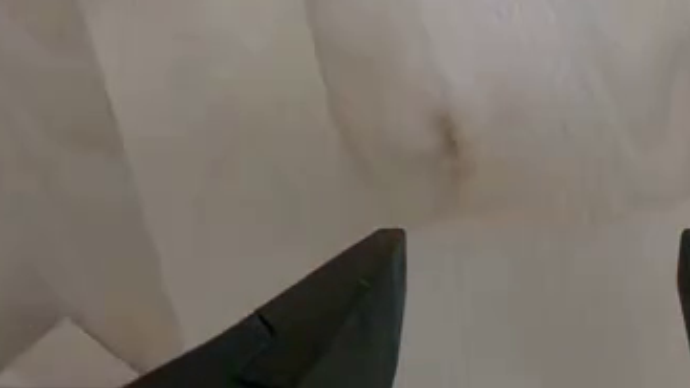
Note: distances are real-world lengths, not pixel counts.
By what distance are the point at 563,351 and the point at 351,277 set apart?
4.18 inches

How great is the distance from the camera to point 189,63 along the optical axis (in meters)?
0.16

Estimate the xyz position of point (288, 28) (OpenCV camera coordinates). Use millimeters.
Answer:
(-13, -39, 160)

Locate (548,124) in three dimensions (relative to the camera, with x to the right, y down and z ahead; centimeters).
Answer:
(5.0, -1.7, 16.3)

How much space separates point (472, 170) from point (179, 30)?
2.97 inches

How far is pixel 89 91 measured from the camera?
0.538ft

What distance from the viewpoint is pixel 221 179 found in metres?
0.17

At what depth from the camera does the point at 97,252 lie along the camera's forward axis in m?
0.17

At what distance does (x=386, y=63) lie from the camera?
161mm

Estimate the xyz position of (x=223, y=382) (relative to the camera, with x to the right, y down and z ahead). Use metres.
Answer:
(-0.010, 0.017, 0.065)

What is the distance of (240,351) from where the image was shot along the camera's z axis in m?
0.07

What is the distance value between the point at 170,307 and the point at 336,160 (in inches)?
2.03

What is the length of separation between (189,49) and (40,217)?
50mm

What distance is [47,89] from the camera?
0.16 meters

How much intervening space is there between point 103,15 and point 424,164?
0.261ft

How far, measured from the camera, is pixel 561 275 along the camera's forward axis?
0.17 m

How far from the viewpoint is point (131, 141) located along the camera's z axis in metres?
0.17

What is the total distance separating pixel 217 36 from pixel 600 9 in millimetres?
92
